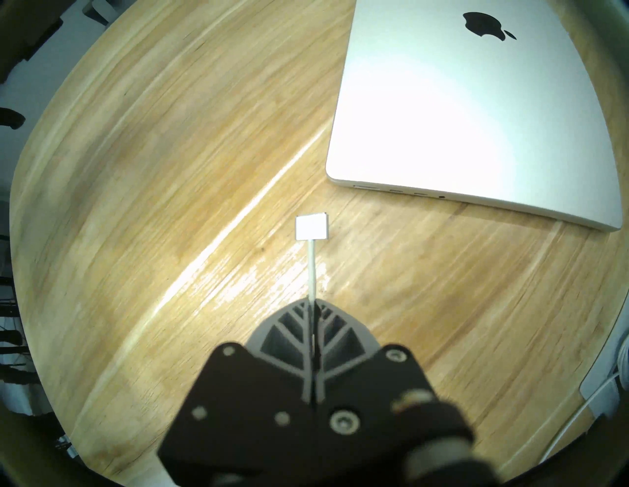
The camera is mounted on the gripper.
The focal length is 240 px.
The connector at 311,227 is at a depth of 120 mm.
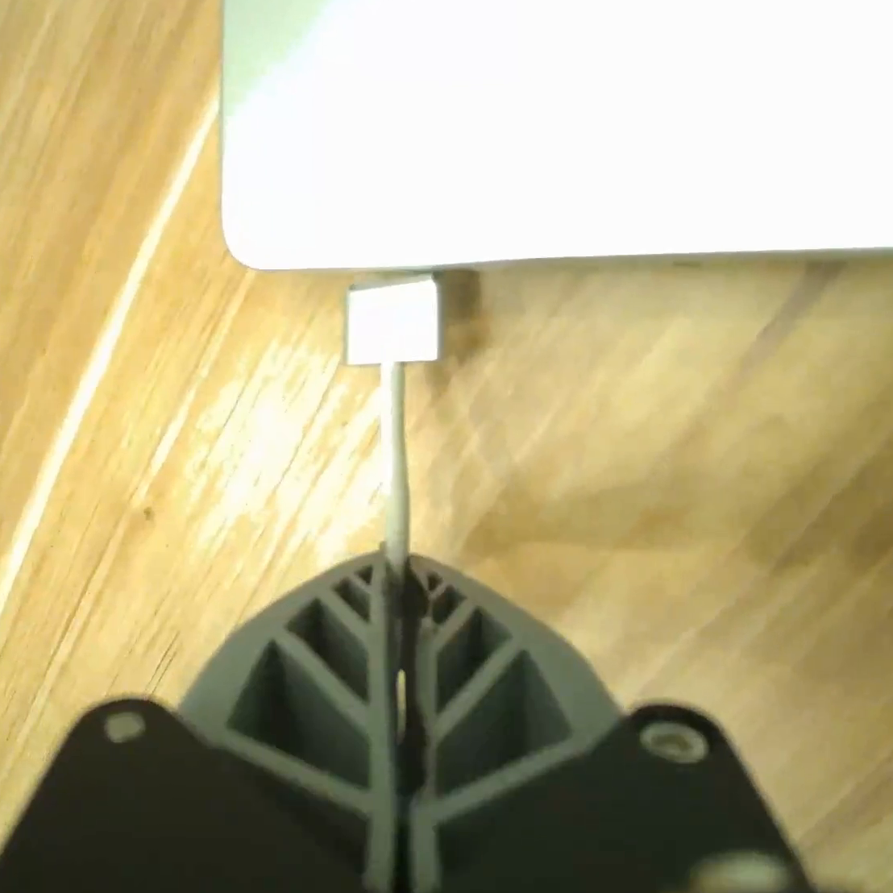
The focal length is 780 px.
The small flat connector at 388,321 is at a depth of 122 mm.
